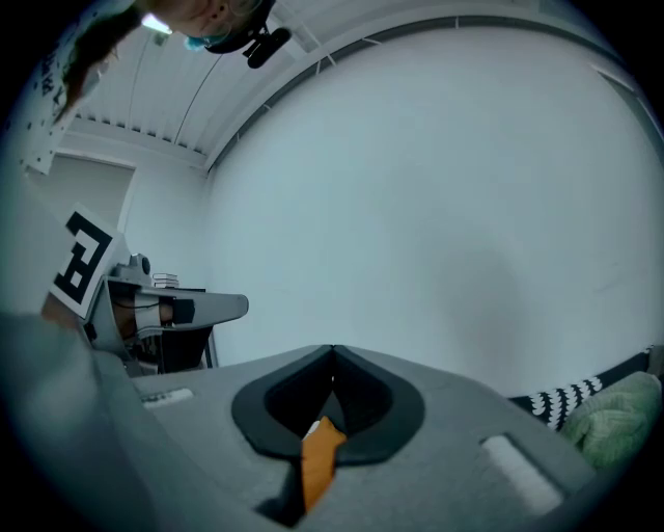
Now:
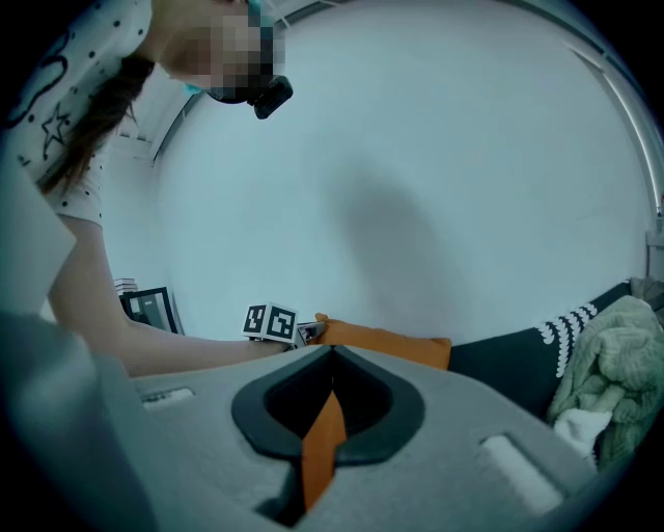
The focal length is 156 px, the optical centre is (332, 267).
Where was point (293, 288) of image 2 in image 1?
[318, 321]
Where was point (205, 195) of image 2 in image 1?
[254, 221]
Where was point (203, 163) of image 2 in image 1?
[254, 191]
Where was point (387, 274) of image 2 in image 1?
[400, 327]
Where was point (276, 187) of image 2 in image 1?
[316, 232]
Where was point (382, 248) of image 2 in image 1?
[399, 304]
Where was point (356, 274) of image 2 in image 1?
[373, 322]
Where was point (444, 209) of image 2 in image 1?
[461, 276]
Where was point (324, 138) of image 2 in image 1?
[361, 194]
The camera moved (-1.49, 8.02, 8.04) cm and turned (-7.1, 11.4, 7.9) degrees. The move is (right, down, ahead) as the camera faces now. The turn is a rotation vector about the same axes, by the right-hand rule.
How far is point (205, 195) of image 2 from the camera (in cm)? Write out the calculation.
Same point in image 1: (254, 221)
Lens distortion: too large to triangulate
Depth by eye ≈ 66.1 cm
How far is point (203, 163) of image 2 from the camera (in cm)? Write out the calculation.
Same point in image 1: (254, 191)
Lens distortion: too large to triangulate
Depth by eye ≈ 66.1 cm
